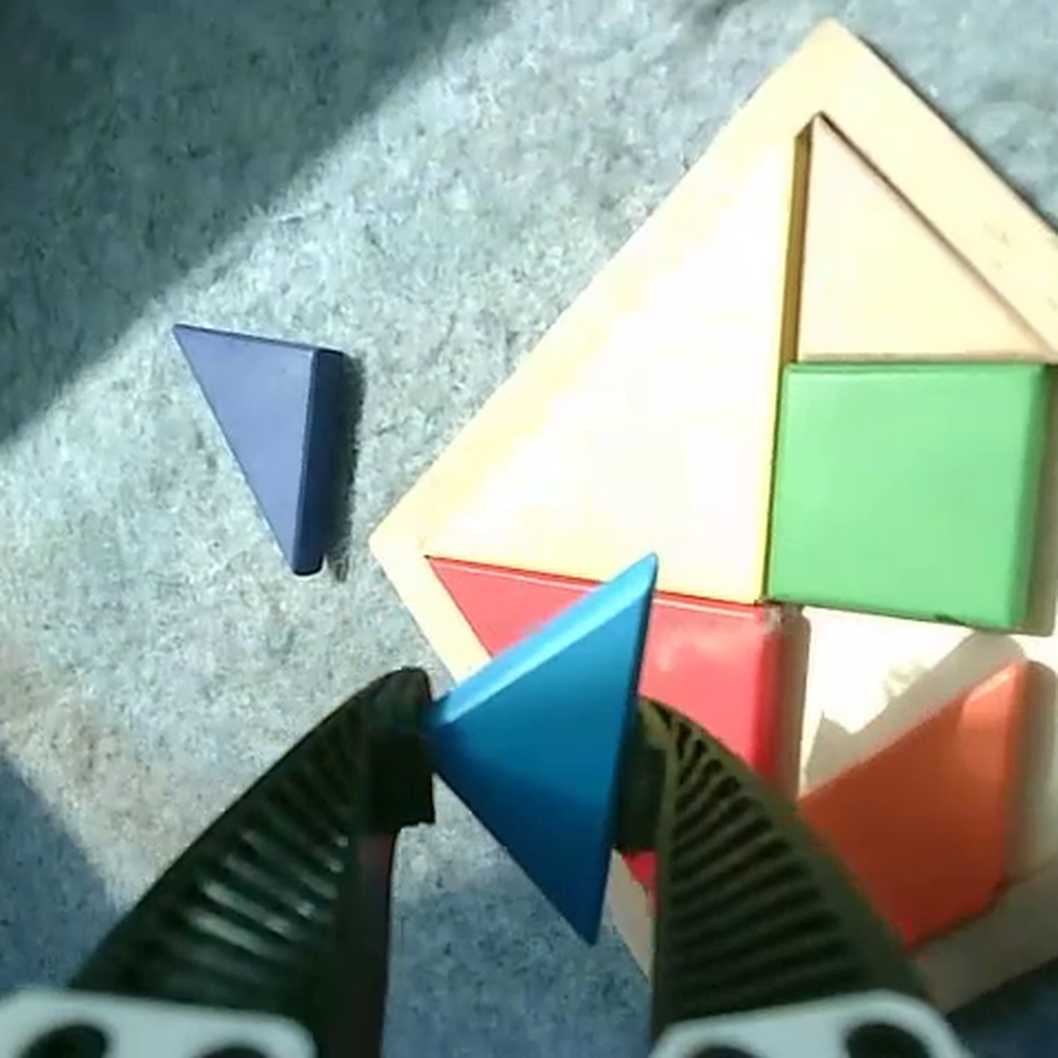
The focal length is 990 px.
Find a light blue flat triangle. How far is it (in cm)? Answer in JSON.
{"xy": [554, 706], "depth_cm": 11.1}
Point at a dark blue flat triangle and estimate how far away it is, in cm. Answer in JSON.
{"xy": [267, 430], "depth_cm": 20.8}
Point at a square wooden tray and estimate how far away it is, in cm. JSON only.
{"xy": [631, 422], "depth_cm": 16.2}
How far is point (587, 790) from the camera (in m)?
0.114
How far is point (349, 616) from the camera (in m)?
0.213
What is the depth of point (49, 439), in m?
0.268
